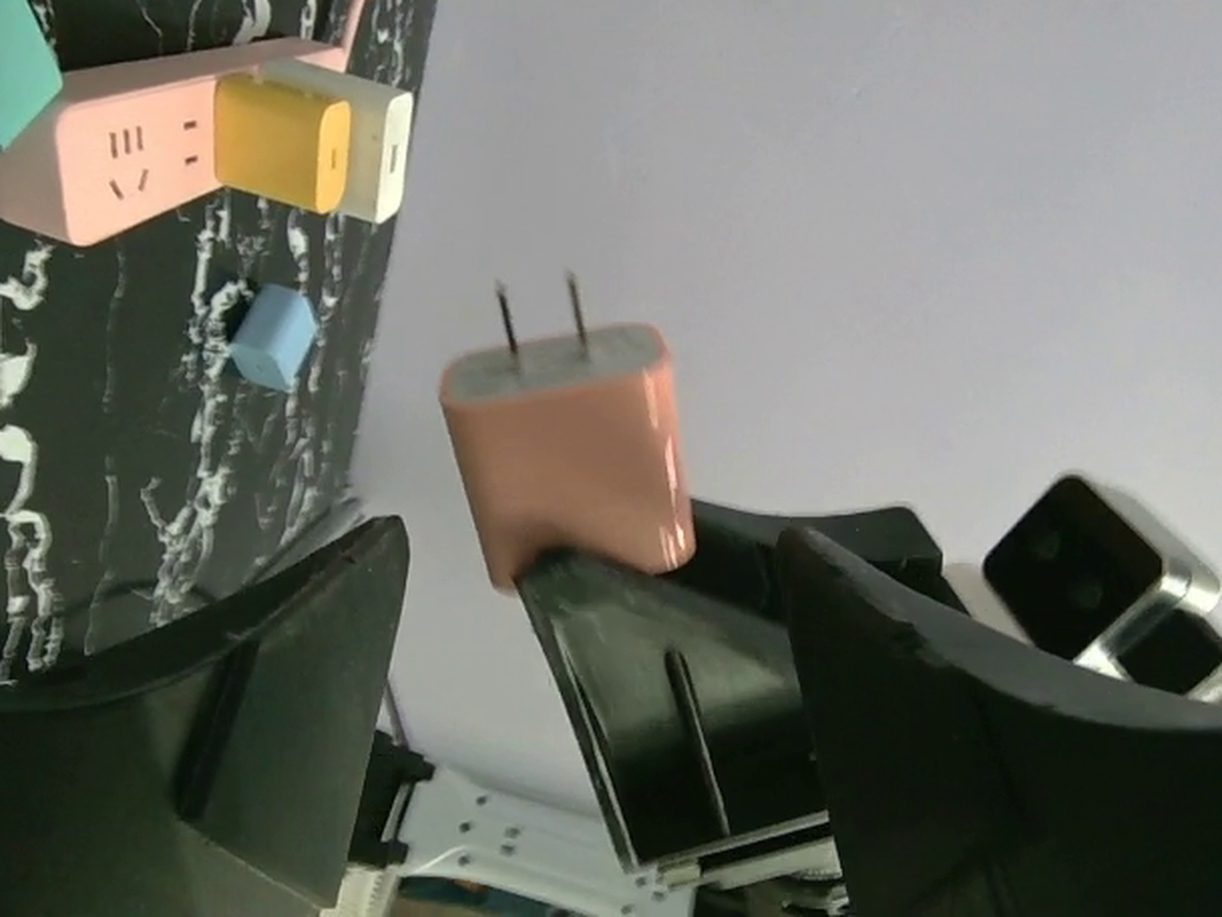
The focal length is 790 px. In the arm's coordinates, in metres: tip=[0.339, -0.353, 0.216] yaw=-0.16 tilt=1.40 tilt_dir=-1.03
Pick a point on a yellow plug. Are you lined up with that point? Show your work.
Yellow plug: pixel (280, 133)
Where the gripper would land if lowered straight down: (591, 543)
Offset right in the picture ≈ 0.078 m (measured in the arm's xy plane; from this camera angle, the point appears left of the landing spot)
Offset up in the picture ≈ -0.164 m (measured in the arm's xy plane; from this camera angle, the point appears above the landing spot)
Picture right, in the arm's axes = (cos(yaw), sin(yaw)) = (cos(-0.16), sin(-0.16)) = (0.987, -0.159)
Picture up, in the arm's axes = (-sin(yaw), cos(yaw)) = (0.159, 0.987)
Move = offset right × picture right + offset up × picture up = 0.078 × (0.987, -0.159) + (-0.164) × (0.159, 0.987) = (0.051, -0.174) m
Target = tip + move = (0.339, -0.353) + (0.051, -0.174) = (0.390, -0.527) m
Distance to move = √(0.051² + (-0.174)²) = 0.181 m
Lined up (within 0.02 m)? 0.181 ≥ 0.02, so no
